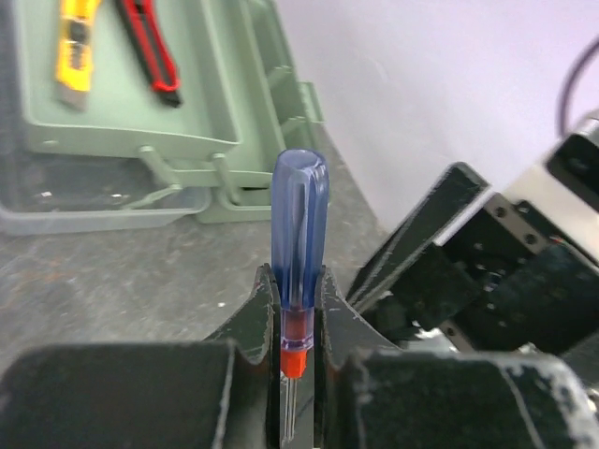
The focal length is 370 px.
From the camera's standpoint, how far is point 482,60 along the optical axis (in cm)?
66.2

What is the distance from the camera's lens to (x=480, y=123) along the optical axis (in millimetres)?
705

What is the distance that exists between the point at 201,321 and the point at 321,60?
63.3 centimetres

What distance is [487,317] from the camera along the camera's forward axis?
20.6 centimetres

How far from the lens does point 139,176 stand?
0.52m

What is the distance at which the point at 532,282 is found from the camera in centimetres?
18.9

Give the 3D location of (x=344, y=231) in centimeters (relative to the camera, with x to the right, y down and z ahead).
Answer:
(8.5, 1.3, 78.5)

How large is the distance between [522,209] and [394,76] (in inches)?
25.46

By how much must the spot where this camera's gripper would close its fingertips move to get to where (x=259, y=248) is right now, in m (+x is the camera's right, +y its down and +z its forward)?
(-0.075, 0.019, 0.474)

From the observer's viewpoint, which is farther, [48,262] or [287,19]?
[287,19]

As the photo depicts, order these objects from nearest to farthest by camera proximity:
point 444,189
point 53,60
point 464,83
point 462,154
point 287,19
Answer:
1. point 444,189
2. point 53,60
3. point 464,83
4. point 462,154
5. point 287,19

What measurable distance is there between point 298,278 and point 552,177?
150mm

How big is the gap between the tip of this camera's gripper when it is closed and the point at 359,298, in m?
0.06

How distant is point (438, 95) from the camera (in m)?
0.73

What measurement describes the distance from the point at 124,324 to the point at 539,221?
44.9 centimetres

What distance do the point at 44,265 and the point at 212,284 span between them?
0.694 feet

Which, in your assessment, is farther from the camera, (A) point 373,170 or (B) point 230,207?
(A) point 373,170

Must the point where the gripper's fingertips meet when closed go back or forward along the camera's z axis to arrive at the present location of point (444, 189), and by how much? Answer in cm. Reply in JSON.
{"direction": "forward", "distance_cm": 4.6}

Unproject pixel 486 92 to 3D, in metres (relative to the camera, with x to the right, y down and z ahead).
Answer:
(0.338, -0.249, 0.678)

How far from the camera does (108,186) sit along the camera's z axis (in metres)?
0.49

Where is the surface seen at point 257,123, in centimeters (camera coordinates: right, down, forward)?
(-6.7, -14.3, 51.6)

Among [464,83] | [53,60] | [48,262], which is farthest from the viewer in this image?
[464,83]

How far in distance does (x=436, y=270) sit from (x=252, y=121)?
380 millimetres

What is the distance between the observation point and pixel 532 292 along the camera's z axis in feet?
0.62

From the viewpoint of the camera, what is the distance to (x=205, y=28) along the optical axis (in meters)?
0.39

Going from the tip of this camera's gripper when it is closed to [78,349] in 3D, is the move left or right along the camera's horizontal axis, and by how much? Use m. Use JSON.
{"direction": "left", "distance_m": 0.019}
